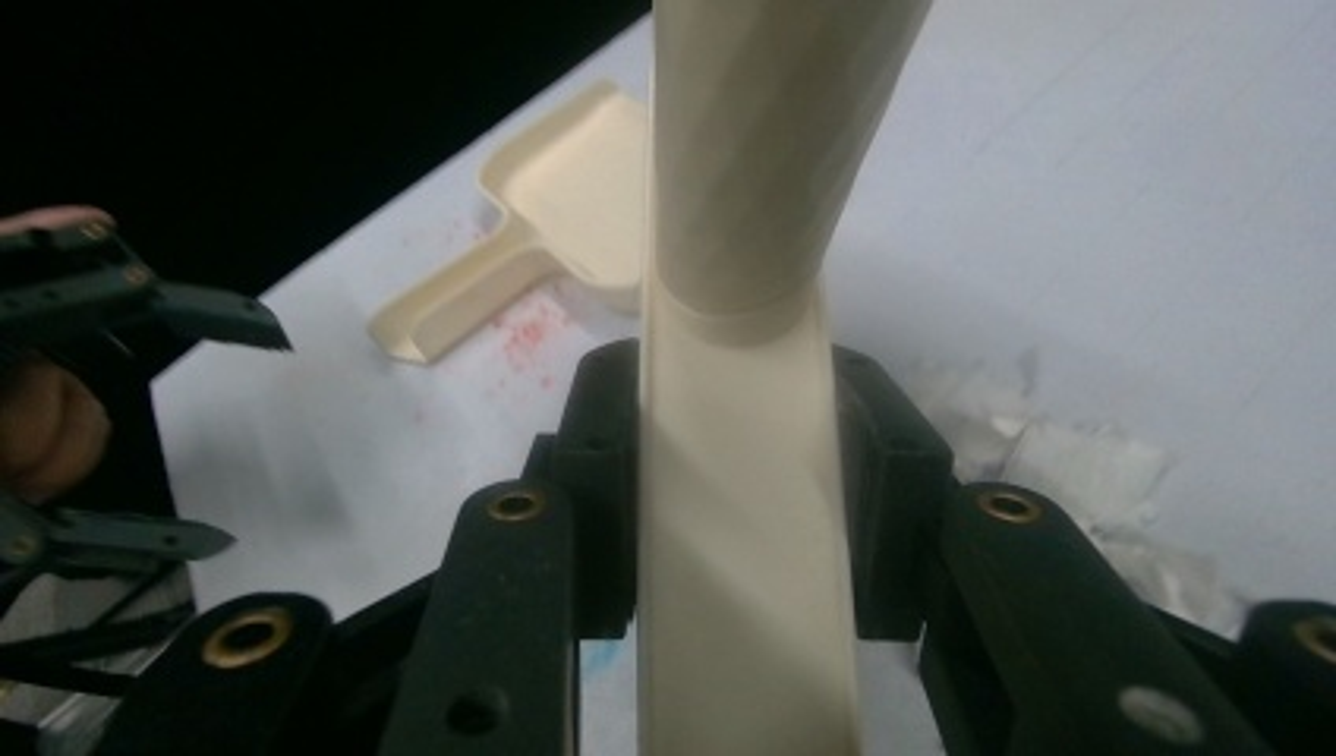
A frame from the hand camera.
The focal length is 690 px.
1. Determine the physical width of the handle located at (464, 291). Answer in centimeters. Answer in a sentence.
A grasp on the handle located at (464, 291) requires a jaw opening of about 3.0 centimeters.
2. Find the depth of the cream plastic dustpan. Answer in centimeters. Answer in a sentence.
In camera coordinates, the cream plastic dustpan has a depth of 36.3 centimeters.
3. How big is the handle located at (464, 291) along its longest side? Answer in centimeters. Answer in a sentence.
Measured end to end, the handle located at (464, 291) is approximately 8.4 centimeters.
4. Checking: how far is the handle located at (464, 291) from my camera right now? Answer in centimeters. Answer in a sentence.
Relative to the camera, the handle located at (464, 291) sits at a depth of 29.3 centimeters.
